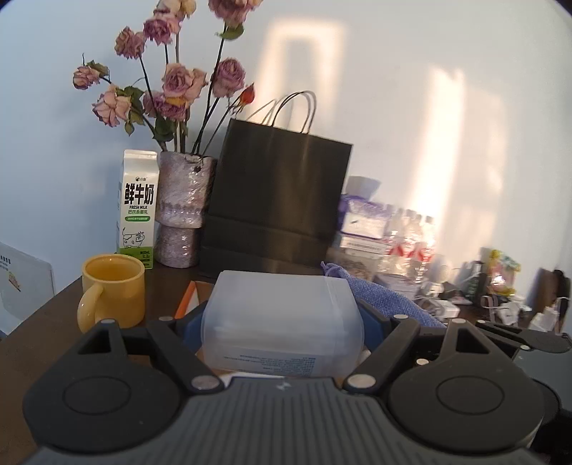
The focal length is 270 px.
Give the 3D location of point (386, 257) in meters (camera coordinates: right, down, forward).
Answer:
(0.257, 0.046, 0.635)

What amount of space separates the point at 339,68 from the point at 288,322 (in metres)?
0.64

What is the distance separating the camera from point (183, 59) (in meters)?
0.52

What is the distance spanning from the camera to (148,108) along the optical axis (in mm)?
468

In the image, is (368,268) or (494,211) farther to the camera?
(494,211)

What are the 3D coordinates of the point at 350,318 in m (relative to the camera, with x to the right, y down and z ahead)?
(0.032, 0.039, 0.124)

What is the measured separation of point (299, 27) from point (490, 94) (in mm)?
637

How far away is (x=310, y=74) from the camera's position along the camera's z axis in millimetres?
554

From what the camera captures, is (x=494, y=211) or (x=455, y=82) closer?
(x=455, y=82)

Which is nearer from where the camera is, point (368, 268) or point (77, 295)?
point (77, 295)

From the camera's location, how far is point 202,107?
0.54m

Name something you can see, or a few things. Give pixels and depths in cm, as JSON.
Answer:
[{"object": "translucent plastic box", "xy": [281, 318], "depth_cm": 12.1}, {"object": "vase", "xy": [182, 207], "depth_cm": 49.8}, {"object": "milk carton", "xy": [138, 207], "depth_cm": 44.8}, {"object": "black paper bag", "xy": [279, 193], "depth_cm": 52.1}, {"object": "yellow mug", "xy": [114, 286], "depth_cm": 28.2}]

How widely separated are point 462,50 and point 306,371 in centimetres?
95.2

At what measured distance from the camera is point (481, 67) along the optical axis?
0.55m

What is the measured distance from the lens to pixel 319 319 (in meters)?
0.12

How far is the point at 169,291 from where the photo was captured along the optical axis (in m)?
0.44

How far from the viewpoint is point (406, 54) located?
544 millimetres

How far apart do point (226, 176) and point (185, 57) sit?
0.35 m
